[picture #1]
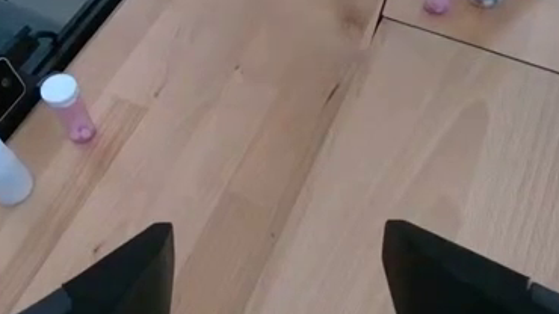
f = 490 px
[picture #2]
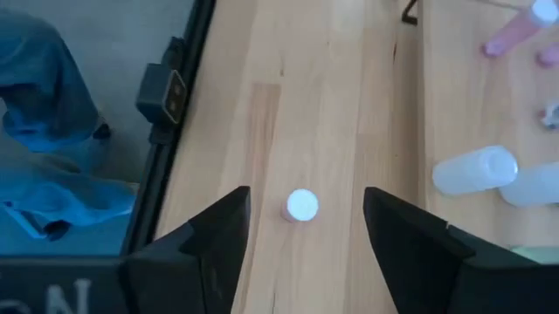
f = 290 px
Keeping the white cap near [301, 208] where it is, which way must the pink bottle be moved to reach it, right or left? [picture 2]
left
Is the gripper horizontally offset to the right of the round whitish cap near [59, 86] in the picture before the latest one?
yes
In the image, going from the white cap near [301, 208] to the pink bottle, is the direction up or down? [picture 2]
up
